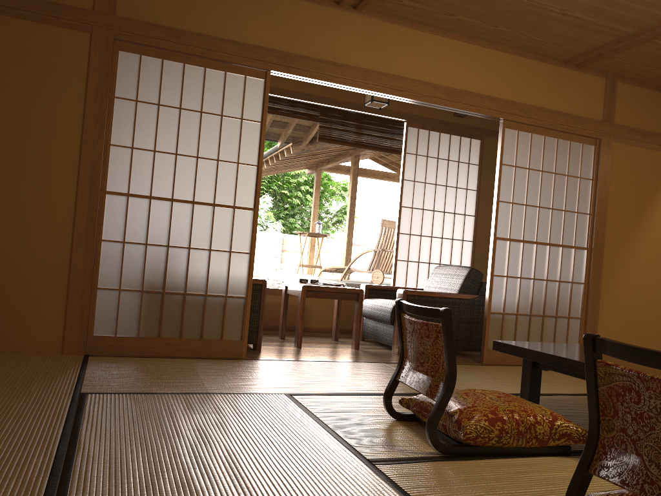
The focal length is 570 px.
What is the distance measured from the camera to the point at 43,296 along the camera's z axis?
338cm

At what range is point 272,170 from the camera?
9917 millimetres

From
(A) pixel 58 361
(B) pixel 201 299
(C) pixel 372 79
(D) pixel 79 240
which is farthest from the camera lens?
(B) pixel 201 299

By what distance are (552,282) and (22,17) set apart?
7100 mm

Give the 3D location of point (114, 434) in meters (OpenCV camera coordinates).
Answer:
(-0.77, 0.63, 2.04)

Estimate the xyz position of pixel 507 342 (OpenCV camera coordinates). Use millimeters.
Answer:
(894, 420, 2889)

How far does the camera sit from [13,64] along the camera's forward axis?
10.8ft

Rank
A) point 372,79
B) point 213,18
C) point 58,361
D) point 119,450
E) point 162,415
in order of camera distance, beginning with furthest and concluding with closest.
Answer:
point 372,79, point 213,18, point 58,361, point 162,415, point 119,450

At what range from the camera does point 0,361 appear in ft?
10.2

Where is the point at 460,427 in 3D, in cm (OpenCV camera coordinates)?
(49, 63, 214)

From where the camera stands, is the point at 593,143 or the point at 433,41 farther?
the point at 593,143

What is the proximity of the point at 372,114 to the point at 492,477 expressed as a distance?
461 centimetres

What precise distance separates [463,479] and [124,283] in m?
5.41

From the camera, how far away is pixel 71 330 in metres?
3.43

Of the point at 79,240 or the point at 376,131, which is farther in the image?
the point at 376,131

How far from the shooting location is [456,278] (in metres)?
5.08

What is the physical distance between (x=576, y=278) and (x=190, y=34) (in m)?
5.96

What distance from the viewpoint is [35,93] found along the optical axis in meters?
3.35

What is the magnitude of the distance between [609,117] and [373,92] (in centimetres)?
221

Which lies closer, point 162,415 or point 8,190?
point 162,415

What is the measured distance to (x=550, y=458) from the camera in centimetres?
220

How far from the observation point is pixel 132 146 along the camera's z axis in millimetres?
3566

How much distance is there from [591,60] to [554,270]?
413 centimetres
